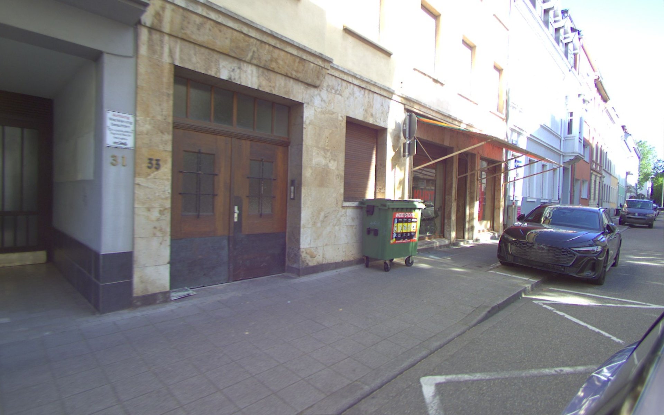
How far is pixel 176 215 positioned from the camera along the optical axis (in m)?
4.75

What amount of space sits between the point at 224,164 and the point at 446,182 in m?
7.11

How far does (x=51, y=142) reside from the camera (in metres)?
6.41

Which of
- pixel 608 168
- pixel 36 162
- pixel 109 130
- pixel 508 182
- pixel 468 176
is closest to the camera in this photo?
pixel 109 130

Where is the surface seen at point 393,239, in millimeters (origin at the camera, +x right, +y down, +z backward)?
(1238, 654, -6472)

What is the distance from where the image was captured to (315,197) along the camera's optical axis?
6.10m

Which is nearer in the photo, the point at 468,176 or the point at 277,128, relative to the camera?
the point at 277,128

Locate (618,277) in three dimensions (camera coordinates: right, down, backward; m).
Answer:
(5.95, 1.46, -7.03)

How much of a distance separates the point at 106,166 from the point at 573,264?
752cm

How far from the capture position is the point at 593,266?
246 inches

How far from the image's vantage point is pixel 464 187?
37.4ft

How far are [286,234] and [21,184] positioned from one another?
4.79m

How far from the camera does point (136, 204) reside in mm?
4065

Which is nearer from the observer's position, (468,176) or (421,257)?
(421,257)

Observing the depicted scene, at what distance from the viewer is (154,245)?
13.8 ft

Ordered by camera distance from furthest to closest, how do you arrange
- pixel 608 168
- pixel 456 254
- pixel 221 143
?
pixel 608 168 > pixel 456 254 > pixel 221 143

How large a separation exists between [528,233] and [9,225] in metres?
9.60

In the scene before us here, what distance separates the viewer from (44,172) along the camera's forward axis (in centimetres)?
633

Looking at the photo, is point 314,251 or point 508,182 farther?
point 508,182

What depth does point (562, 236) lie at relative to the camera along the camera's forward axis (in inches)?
255

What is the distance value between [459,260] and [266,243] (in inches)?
176

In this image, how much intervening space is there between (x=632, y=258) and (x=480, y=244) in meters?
3.84

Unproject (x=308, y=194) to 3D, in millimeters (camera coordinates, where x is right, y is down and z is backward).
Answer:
(-331, -147, -5977)
